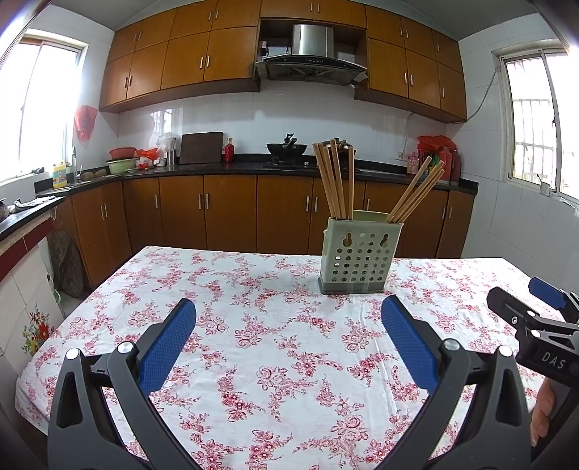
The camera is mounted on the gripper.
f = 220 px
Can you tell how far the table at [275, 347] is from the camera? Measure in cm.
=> About 26 cm.
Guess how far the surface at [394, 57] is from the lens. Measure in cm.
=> It's about 127 cm away.
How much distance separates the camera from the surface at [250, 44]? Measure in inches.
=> 49 in from the camera.
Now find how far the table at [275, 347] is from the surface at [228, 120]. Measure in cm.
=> approx 201 cm
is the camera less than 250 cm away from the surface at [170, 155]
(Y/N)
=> Y
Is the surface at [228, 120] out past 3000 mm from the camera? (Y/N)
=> N
